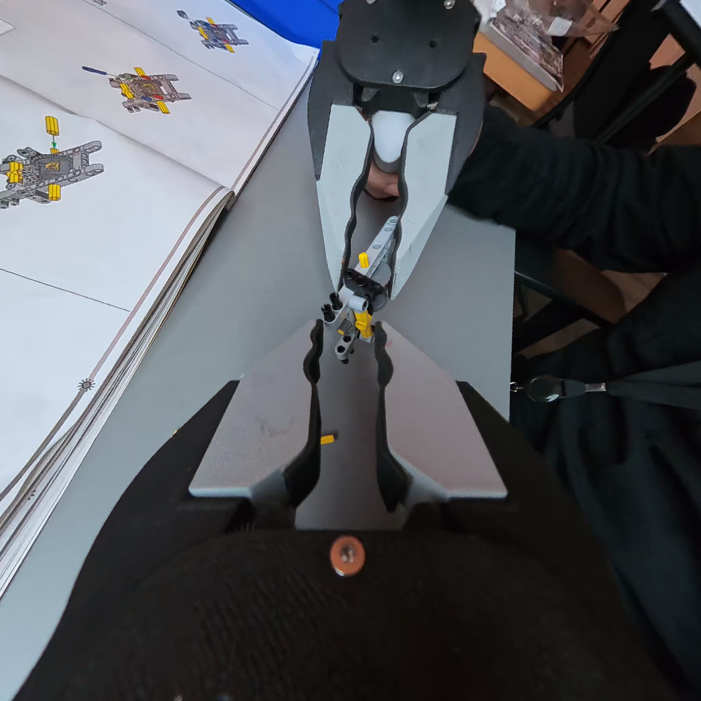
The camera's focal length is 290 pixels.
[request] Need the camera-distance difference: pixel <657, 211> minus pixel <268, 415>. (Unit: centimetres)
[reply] 22.2 cm
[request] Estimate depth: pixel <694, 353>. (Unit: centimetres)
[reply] 24.2 cm
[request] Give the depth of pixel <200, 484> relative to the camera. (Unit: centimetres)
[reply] 6.4 cm
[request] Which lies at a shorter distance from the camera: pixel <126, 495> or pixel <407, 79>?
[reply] Pixel <126, 495>
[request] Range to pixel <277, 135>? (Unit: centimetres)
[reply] 27.4 cm
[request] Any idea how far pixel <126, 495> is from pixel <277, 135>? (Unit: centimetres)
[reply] 31.4 cm
